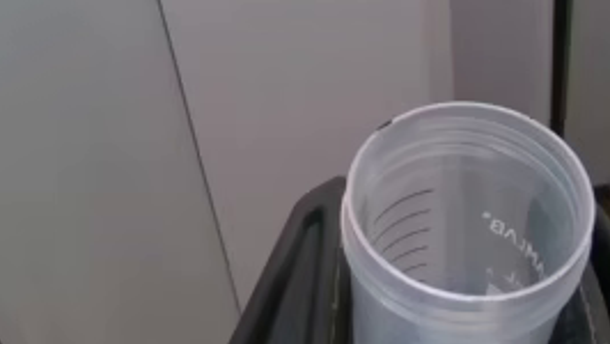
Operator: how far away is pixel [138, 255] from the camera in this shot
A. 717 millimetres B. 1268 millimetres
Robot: B. 1268 millimetres
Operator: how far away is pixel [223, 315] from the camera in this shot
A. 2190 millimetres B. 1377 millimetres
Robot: B. 1377 millimetres
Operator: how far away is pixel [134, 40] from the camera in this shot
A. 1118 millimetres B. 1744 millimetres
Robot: A. 1118 millimetres
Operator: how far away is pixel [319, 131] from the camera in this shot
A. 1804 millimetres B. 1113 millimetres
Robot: B. 1113 millimetres
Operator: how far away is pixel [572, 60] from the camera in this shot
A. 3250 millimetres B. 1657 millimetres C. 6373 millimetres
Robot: B. 1657 millimetres
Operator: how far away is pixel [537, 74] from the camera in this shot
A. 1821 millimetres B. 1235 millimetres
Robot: B. 1235 millimetres
